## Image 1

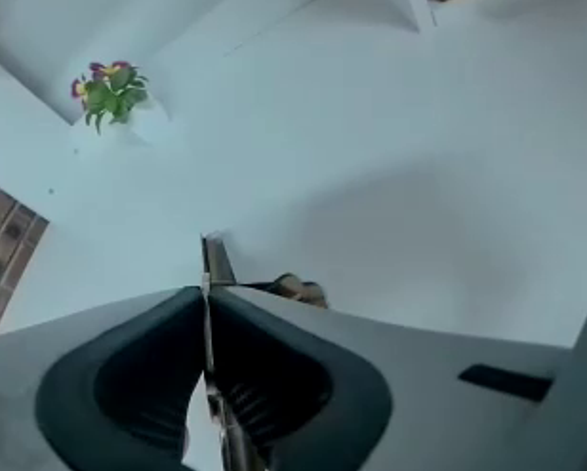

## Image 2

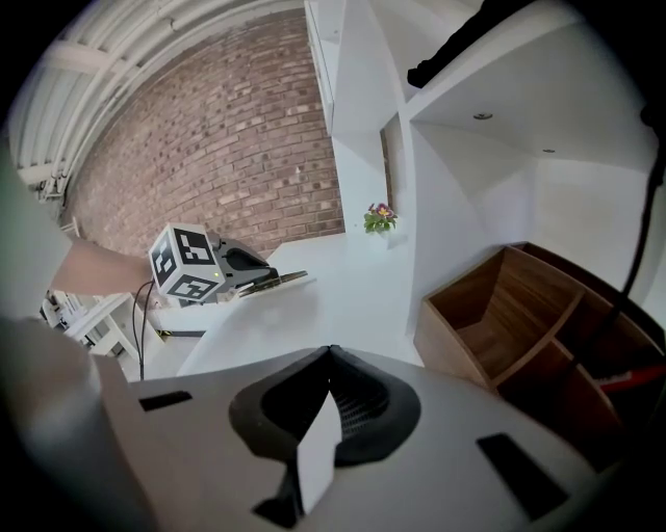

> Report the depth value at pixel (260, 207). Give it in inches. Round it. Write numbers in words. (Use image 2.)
thirty-four inches
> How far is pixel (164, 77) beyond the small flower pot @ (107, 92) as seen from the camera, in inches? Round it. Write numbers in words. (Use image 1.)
six inches
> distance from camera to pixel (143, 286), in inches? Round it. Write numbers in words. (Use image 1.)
ten inches
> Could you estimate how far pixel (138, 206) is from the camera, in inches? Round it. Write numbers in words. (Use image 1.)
thirteen inches
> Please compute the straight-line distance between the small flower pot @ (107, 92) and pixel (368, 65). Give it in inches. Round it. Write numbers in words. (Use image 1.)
thirteen inches
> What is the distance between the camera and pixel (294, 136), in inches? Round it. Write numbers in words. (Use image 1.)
ten inches
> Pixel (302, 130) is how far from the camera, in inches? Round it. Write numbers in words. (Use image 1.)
ten inches
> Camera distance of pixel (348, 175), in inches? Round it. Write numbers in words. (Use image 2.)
twenty-seven inches
